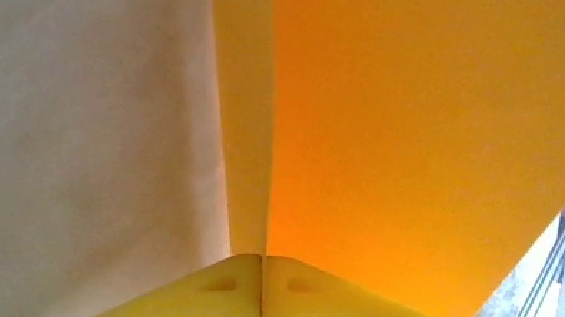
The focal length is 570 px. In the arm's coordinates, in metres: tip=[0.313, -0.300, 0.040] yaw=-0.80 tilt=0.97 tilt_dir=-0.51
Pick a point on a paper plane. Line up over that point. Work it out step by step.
Paper plane: pixel (452, 20)
Going straight down, the gripper lands at: (158, 242)
Offset right in the picture ≈ 0.038 m
Offset up in the picture ≈ 0.042 m
Picture right, in the arm's axes = (cos(yaw), sin(yaw)) = (cos(-0.80), sin(-0.80)) = (0.697, -0.717)
Picture up, in the arm's axes = (-sin(yaw), cos(yaw)) = (0.717, 0.697)
Move = offset right × picture right + offset up × picture up = 0.038 × (0.697, -0.717) + 0.042 × (0.717, 0.697) = (0.057, 0.002) m
Target = tip + move = (0.313, -0.300) + (0.057, 0.002) = (0.370, -0.298) m
Length of the move = √(0.057² + 0.002²) = 0.057 m
Already lined up (within 0.02 m)? 0.057 ≥ 0.02, so no
